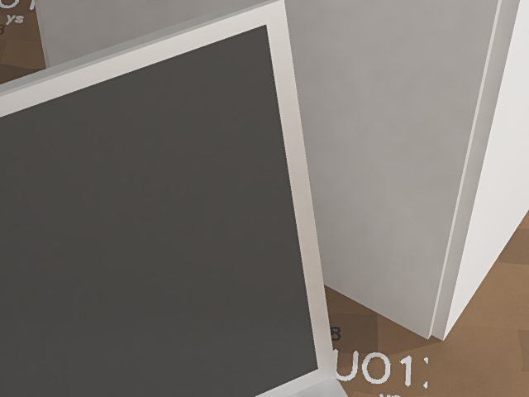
What distance is the point at x=70, y=47 from the camera at?
(A) 109.0 cm (B) 65.5 cm (C) 181.2 cm

(B)

What distance is the point at x=107, y=363 from the camera at?
(A) 56.3 cm (B) 88.4 cm (C) 35.9 cm (D) 138.6 cm

(A)

What distance is the point at x=288, y=342 from the camera at?
(A) 60.4 cm (B) 28.7 cm

(A)

What distance is the point at x=340, y=236 from the camera at?
(A) 63.7 cm (B) 37.0 cm

(A)

What distance is the point at x=441, y=199 from the camera at?
(A) 57.1 cm (B) 33.0 cm

(A)

